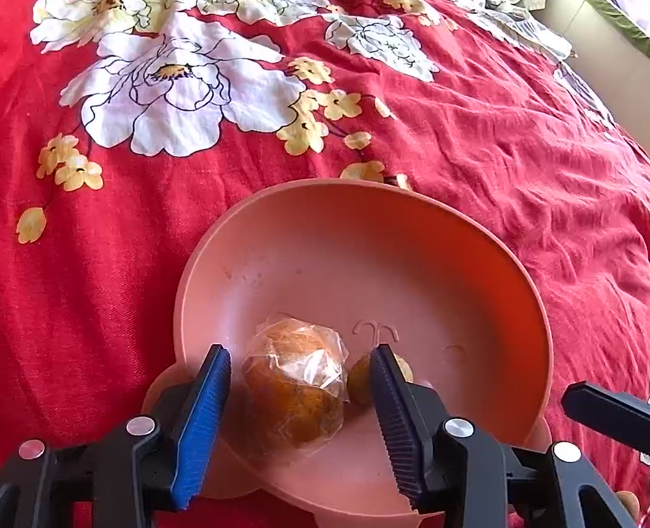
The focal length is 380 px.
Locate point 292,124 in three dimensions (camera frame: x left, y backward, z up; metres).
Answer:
(0.017, -0.193, 0.075)

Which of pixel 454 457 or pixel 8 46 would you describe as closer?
pixel 454 457

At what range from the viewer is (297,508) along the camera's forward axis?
0.358 feet

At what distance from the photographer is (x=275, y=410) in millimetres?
100

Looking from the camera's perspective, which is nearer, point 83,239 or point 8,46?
point 83,239

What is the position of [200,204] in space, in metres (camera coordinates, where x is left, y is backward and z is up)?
(0.054, -0.157, 0.026)

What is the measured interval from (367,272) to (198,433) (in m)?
0.102

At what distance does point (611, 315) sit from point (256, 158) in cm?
23.9

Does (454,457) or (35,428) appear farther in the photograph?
(35,428)

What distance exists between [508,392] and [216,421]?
123mm

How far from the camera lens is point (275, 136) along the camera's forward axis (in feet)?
0.614

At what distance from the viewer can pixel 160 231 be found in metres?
0.144

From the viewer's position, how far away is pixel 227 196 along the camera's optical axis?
0.165 m

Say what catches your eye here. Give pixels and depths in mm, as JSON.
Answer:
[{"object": "salmon-pink footed bowl", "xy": [481, 265], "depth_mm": 168}, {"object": "small round brown fruit", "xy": [359, 380], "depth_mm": 124}]

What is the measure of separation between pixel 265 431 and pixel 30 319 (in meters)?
0.096

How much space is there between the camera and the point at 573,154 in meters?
0.272

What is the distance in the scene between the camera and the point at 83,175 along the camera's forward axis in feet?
0.464

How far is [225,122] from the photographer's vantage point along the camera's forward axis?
0.184 m
